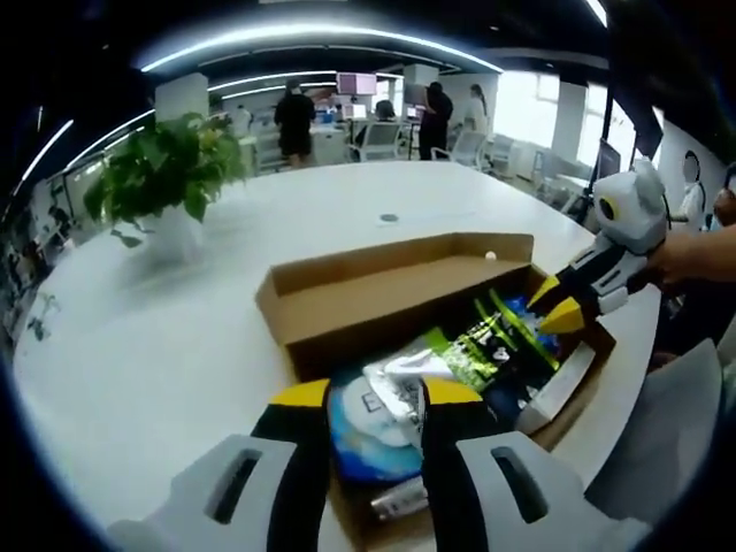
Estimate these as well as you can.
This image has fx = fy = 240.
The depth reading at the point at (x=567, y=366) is 16.9 cm.
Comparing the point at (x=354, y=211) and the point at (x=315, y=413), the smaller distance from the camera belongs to the point at (x=315, y=413).
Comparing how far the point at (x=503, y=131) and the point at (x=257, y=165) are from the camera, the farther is the point at (x=503, y=131).
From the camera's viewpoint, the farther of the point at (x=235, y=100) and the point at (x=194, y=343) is the point at (x=235, y=100).
